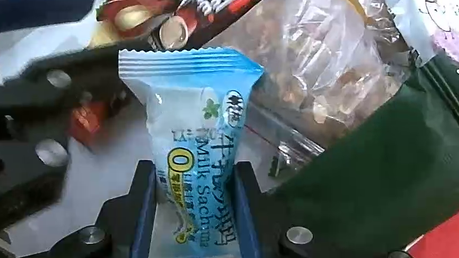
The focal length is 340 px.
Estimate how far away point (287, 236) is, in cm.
7.6
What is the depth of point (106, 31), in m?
0.17
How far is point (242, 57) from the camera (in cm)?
11.9
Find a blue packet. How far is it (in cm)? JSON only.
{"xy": [197, 140], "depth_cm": 10.5}
